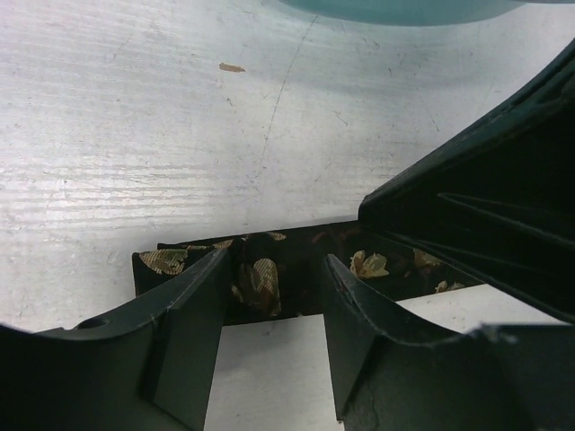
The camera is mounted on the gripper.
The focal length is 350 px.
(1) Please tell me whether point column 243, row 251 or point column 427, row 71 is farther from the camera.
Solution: Point column 427, row 71
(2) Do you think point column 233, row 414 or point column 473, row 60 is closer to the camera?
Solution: Point column 233, row 414
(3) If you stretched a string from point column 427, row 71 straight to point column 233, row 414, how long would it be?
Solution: 0.224 metres
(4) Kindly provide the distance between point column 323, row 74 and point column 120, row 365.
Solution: 0.177 metres
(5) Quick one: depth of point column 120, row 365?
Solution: 0.057 metres
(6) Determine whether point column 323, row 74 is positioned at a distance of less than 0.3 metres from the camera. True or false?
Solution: True
